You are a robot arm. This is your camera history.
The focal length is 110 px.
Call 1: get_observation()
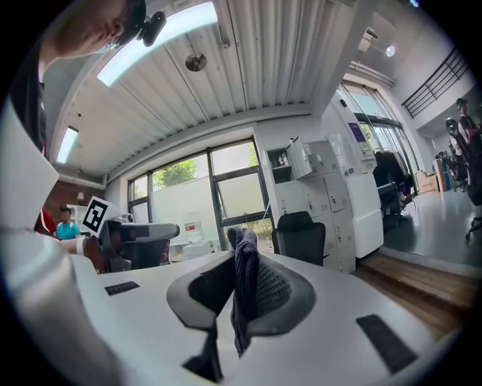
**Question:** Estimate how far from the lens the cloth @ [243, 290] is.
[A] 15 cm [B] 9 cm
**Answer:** B

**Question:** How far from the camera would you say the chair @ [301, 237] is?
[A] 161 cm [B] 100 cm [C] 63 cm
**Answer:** B

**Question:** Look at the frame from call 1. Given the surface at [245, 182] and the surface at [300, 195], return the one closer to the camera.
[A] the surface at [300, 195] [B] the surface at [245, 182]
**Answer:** A

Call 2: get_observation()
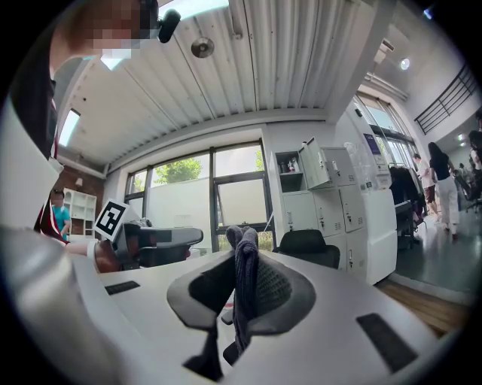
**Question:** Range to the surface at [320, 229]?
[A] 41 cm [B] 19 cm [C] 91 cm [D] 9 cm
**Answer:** C

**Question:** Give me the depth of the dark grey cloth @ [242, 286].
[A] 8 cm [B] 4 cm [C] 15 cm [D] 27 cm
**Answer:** A

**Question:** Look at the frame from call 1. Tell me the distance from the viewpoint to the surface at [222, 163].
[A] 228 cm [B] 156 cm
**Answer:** A

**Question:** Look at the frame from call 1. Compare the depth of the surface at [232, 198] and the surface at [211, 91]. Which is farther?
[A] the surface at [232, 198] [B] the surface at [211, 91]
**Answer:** A

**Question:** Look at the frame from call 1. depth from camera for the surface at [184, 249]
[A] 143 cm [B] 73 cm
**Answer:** A

